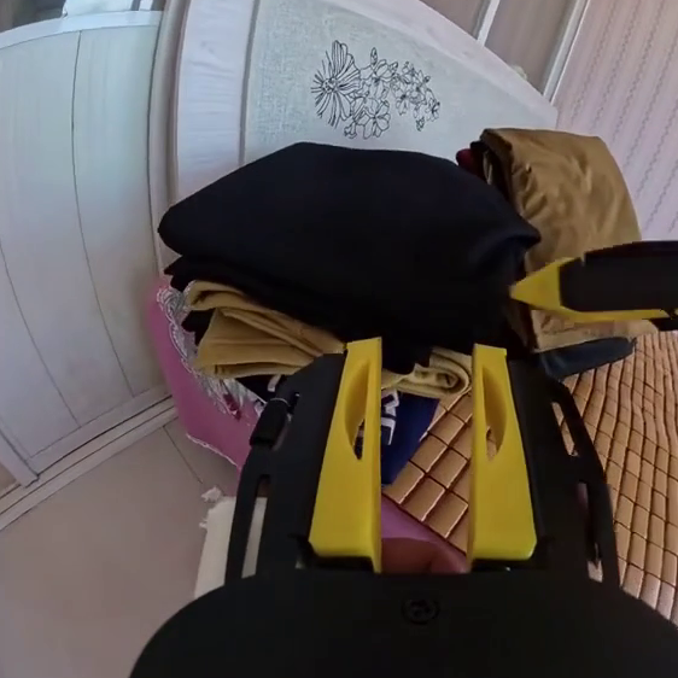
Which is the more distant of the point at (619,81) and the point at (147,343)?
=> point at (619,81)
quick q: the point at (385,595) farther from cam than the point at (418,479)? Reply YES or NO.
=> NO
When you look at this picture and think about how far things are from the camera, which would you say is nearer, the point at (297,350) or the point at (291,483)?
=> point at (291,483)
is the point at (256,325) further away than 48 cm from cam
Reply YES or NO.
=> NO
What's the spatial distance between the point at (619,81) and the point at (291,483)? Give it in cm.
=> 225.7
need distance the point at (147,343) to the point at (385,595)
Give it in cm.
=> 89.6
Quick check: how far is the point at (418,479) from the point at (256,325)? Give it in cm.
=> 19.2
